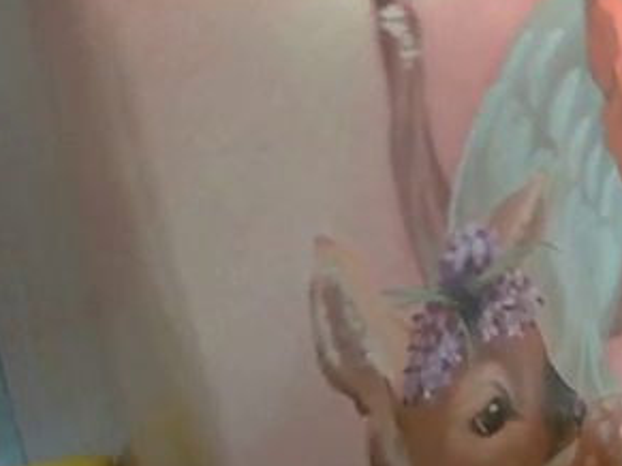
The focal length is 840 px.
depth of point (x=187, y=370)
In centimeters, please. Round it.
7
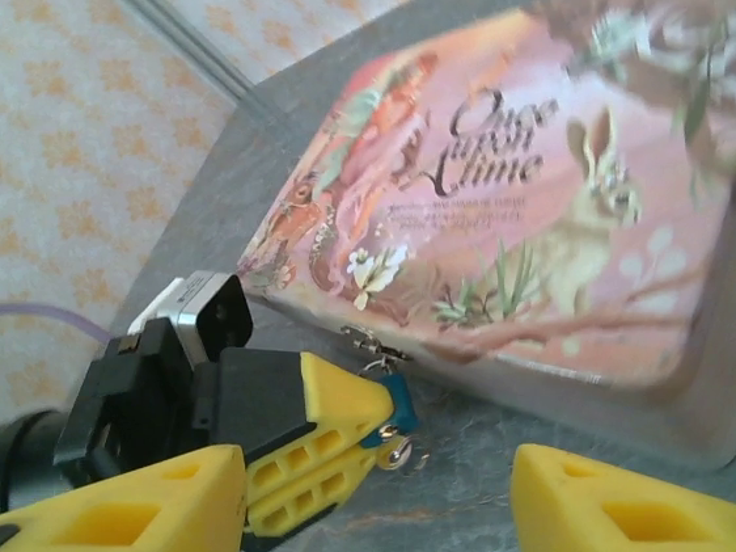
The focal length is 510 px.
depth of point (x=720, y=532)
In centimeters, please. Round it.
6
